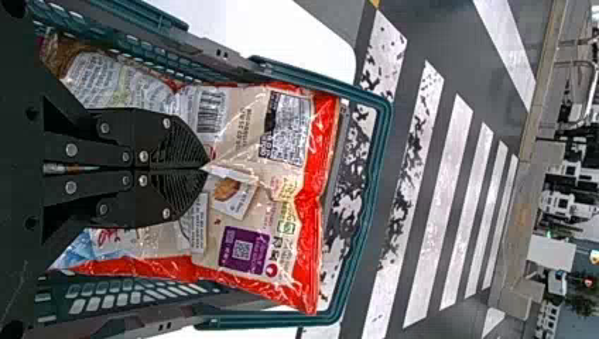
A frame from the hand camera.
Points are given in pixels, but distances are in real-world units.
| Distance (point (362,283), point (401,283)) | 2.2 ft |
| estimated depth of point (362,283) | 7.2 ft |
| camera proximity point (479,130) vs point (428,168) | Point (428,168) |
